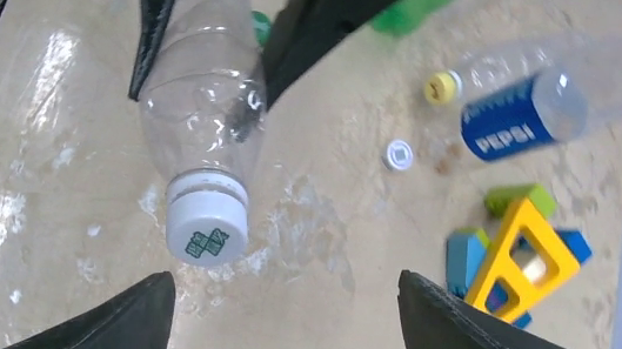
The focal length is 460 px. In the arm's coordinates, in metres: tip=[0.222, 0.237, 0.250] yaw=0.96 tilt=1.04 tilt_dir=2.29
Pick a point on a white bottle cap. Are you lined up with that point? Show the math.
White bottle cap: pixel (206, 227)
Where the gripper would land, going straight down: (175, 281)
Offset right in the image ≈ -0.022 m (as if seen from straight overhead; perspective puts the point's pixel right of the landing spot)
Offset up in the image ≈ 0.019 m
Image right, in the arm's axes = (cos(yaw), sin(yaw)) = (cos(0.96), sin(0.96)) = (0.574, 0.819)
Image up, in the arm's axes = (-sin(yaw), cos(yaw)) = (-0.819, 0.574)
Move = offset right × image right + offset up × image up = -0.022 × (0.574, 0.819) + 0.019 × (-0.819, 0.574) = (-0.028, -0.007) m
New position = tip + move = (0.222, 0.237) + (-0.028, -0.007) = (0.194, 0.230) m
Distance to move = √((-0.028)² + (-0.007)²) = 0.029 m
Lined up (within 0.02 m)? 0.029 ≥ 0.02, so no
